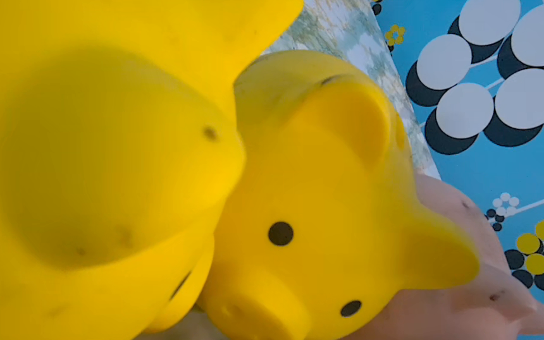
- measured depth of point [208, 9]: 3.2 inches
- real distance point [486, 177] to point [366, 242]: 24.2 inches
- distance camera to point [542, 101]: 25.8 inches
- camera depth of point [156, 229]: 2.2 inches
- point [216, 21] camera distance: 3.2 inches
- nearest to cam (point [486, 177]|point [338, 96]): point [338, 96]
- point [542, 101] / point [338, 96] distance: 24.9 inches
